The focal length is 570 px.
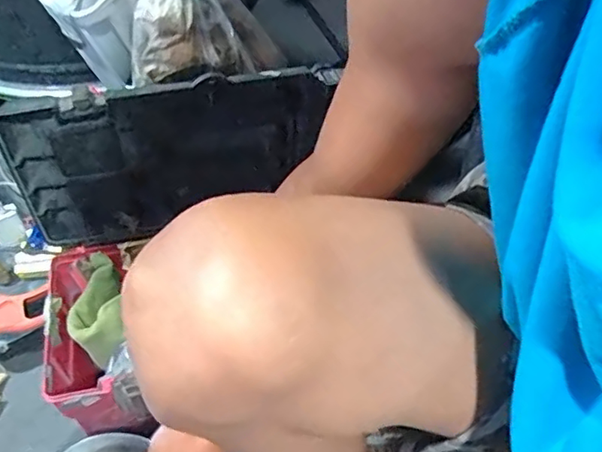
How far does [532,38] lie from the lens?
7.61 inches

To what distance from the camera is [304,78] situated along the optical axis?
603mm

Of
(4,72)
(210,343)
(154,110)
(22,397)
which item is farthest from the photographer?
(4,72)

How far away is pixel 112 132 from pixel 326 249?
41.3cm

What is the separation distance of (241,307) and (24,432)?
63.0 centimetres

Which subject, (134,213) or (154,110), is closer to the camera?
(154,110)

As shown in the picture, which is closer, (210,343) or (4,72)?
(210,343)

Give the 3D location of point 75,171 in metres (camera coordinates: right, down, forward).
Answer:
(-0.248, -0.060, 0.617)

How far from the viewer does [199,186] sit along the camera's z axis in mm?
670

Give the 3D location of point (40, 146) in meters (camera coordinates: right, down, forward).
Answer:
(-0.272, -0.083, 0.586)

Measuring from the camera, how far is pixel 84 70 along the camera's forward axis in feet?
2.62

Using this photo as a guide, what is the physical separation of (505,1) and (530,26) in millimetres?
28

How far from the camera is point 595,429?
0.28 metres

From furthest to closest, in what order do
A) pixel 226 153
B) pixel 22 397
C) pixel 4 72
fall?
pixel 4 72, pixel 22 397, pixel 226 153

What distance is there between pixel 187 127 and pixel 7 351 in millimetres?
410

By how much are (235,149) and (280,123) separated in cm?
5.9

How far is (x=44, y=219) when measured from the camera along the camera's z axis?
659 millimetres

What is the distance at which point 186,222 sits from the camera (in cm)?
24.5

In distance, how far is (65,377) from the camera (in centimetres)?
60.6

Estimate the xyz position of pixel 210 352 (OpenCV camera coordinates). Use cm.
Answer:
(-3.5, 4.8, 21.3)

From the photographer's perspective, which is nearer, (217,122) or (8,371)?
(217,122)

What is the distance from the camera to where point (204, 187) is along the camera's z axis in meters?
0.67

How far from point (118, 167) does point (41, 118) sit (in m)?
0.09
